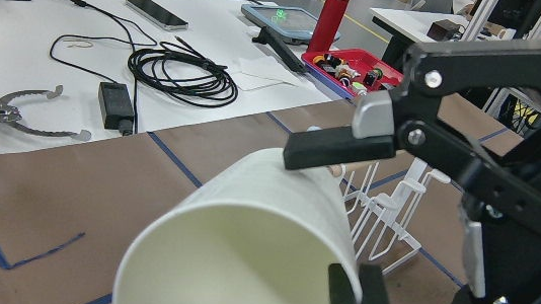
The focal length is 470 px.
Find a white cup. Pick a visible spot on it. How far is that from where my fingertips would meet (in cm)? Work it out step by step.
Where the fingertips would meet: at (362, 293), depth ≈ 16.0 cm
White cup: at (234, 261), depth ≈ 19.0 cm
Ahead = object depth − fingertip depth = 19.0 − 16.0 = 3.0 cm
Right of the fingertips ≈ -4.9 cm
Down from the fingertips ≈ -0.2 cm
Straight-line distance = √(ahead² + right² + down²) = √(3.0² + (-4.9)² + (-0.2)²) = 5.7 cm
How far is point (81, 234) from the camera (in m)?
0.51
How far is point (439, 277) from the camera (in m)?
0.67
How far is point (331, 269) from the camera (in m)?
0.15
